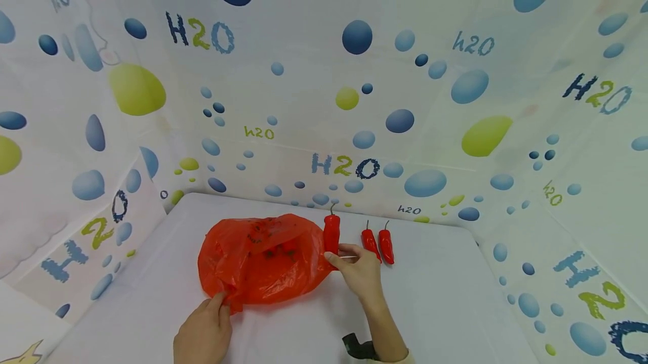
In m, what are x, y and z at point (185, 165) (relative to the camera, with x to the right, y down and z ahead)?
(-0.459, -0.056, 0.764)

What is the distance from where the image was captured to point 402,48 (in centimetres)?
47.5

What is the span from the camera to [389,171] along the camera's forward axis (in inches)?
28.23

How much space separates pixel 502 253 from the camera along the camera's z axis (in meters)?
0.71

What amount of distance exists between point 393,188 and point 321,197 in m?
0.24

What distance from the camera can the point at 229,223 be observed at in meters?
0.59

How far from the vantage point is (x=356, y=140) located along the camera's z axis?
0.64 meters

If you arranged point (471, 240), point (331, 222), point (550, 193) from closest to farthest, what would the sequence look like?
point (331, 222) → point (550, 193) → point (471, 240)

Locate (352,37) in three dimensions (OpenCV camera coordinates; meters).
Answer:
(0.041, -0.305, 0.464)

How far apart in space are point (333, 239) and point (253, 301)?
0.848 feet

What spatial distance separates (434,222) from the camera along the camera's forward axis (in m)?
0.89

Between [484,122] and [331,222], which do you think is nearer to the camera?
[331,222]

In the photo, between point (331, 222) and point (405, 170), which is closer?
point (331, 222)

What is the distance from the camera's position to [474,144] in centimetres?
63.1

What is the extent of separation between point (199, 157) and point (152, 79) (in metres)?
0.25

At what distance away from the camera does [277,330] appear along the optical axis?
0.53m

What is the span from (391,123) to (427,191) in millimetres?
305

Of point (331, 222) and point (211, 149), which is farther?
point (211, 149)

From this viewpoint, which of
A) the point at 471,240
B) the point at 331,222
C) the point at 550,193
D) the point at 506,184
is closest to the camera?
the point at 331,222

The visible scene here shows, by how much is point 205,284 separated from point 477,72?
2.557 feet

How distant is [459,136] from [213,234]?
2.195 ft

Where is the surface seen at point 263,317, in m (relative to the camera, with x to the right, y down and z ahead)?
(-0.151, 0.340, 0.542)

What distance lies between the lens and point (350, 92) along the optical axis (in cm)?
54.2
